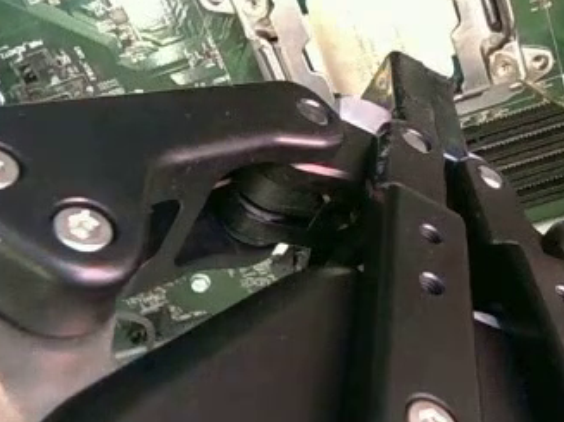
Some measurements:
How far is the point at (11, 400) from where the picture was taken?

approximately 6.8 cm

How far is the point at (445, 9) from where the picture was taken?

approximately 20.8 cm

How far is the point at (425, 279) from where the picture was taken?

approximately 8.5 cm

